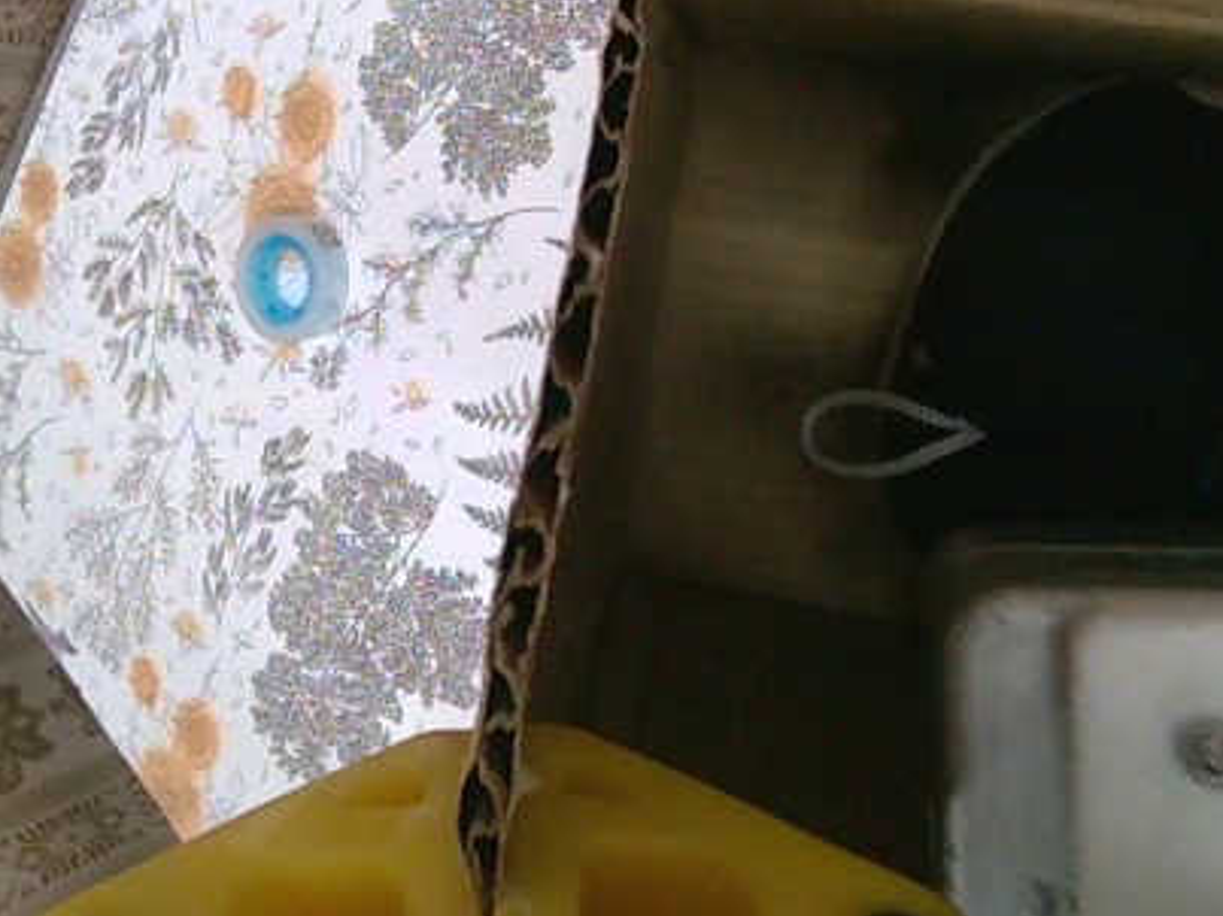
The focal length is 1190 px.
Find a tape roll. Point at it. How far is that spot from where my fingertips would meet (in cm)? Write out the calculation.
Where the fingertips would meet: pixel (491, 792), depth ~ 9.4 cm
Tape roll: pixel (292, 268), depth ~ 46.3 cm
Ahead = object depth - fingertip depth = 46.3 - 9.4 = 36.9 cm
Right of the fingertips ~ -7.1 cm
Down from the fingertips ~ -7.0 cm
Distance = sqrt(ahead**2 + right**2 + down**2) = sqrt(36.9**2 + (-7.1)**2 + (-7.0)**2) = 38.2 cm
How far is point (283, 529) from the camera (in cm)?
49.5
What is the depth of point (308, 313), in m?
0.461
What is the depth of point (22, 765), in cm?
61.9
